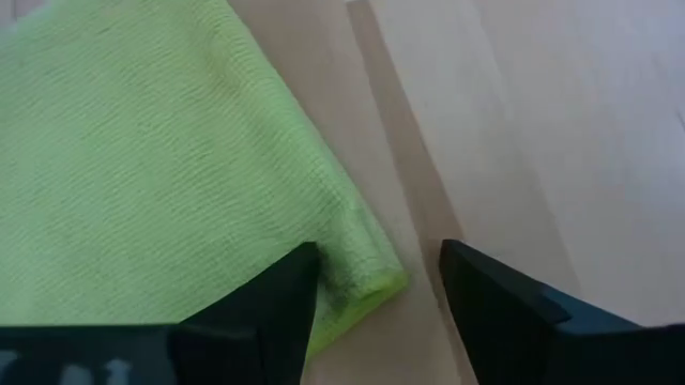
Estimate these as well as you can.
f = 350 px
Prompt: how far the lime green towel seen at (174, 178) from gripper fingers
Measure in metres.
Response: about 0.075 m

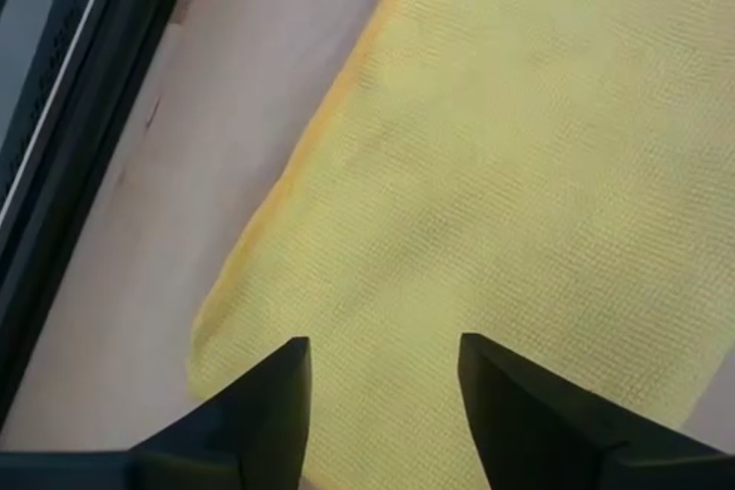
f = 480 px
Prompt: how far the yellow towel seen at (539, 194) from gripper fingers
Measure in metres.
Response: about 0.087 m

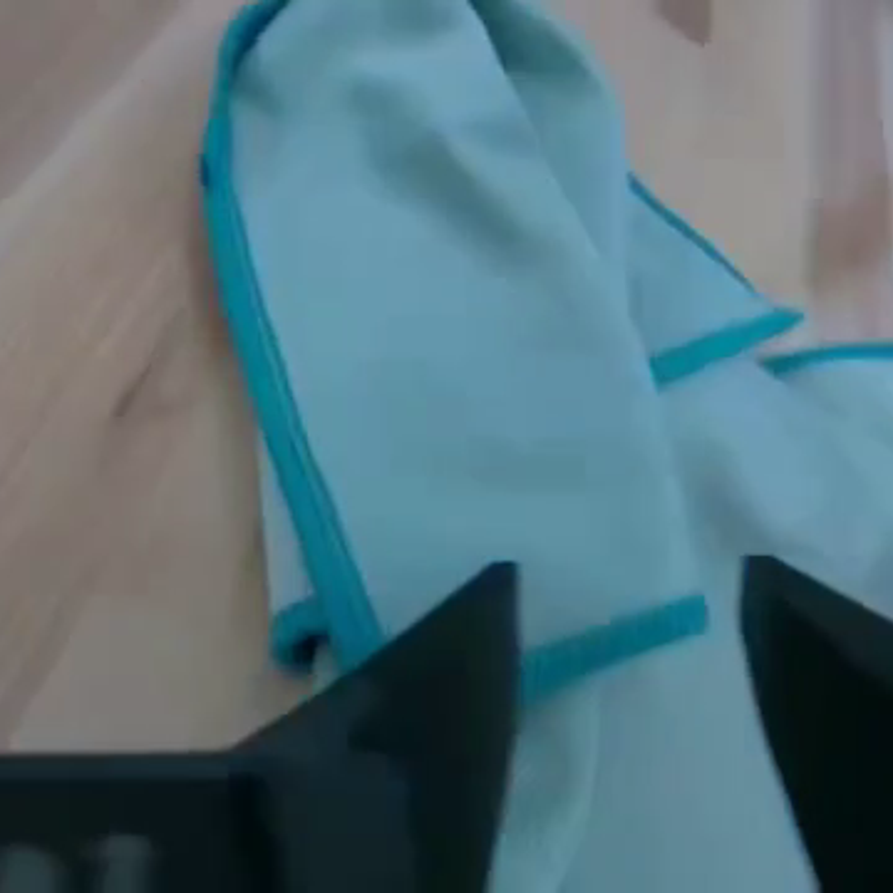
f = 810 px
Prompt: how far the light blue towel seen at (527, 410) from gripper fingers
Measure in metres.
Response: about 0.041 m

